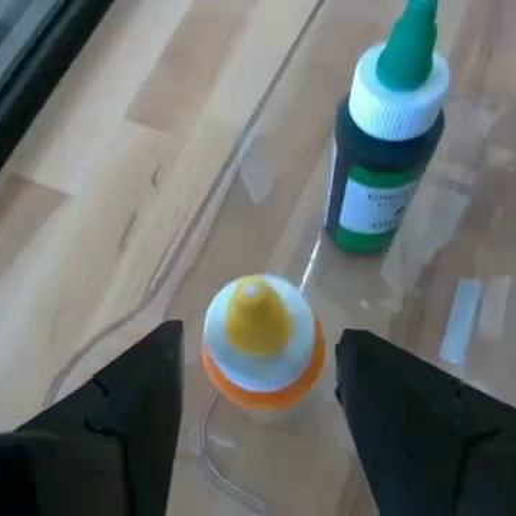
Question: If the arm carries something sideways from the orange-capped food coloring bottle seen at column 260, row 337 to the green-capped bottle seen at column 389, row 136, which direction does it move across the picture, right or left?
Answer: Right

Question: In a selfie-style mirrored version of this photo, is the green-capped bottle seen at column 389, row 136 on the left side?
Answer: Yes

